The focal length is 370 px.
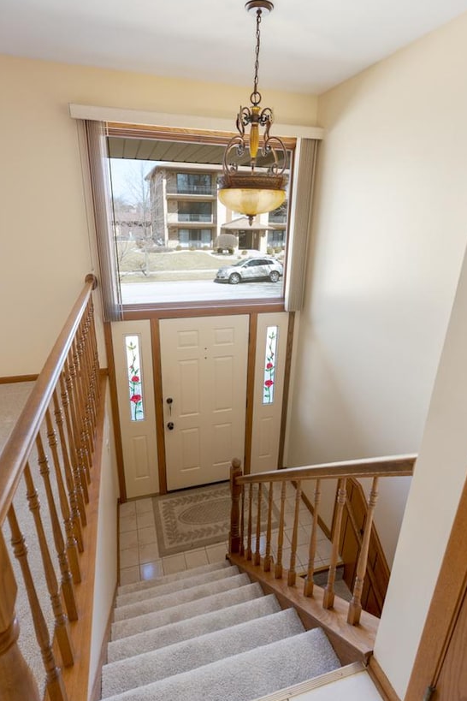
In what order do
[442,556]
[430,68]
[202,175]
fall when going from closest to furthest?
[442,556]
[430,68]
[202,175]

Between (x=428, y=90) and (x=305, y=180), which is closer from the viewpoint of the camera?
(x=428, y=90)

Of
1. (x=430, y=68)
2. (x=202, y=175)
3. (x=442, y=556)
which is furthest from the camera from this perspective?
(x=202, y=175)

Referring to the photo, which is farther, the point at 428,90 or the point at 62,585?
the point at 428,90

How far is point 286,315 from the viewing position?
3992 millimetres

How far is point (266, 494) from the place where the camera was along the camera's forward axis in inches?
173

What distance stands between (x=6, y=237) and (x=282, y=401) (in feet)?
10.2

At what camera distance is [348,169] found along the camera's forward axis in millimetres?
3003

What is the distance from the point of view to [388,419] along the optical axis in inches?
109

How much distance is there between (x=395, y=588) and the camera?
4.05 feet

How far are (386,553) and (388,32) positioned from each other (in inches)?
134

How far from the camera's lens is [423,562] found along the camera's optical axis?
1.10 meters

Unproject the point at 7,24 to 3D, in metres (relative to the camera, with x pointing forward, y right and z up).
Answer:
(2.09, -1.30, 1.88)

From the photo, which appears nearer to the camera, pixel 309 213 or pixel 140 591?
pixel 140 591

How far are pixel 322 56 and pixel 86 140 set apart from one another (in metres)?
1.80

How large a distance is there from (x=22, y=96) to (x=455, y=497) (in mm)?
3471

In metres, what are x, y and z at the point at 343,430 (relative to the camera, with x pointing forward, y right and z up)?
(3.37, 0.98, -0.71)

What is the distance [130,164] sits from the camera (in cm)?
318

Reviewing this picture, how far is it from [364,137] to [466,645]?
2.99m

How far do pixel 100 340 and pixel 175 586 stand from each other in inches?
82.1

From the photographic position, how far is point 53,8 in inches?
75.3

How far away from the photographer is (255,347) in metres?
3.99

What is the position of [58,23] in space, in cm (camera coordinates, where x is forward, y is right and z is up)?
(207, -100, 187)
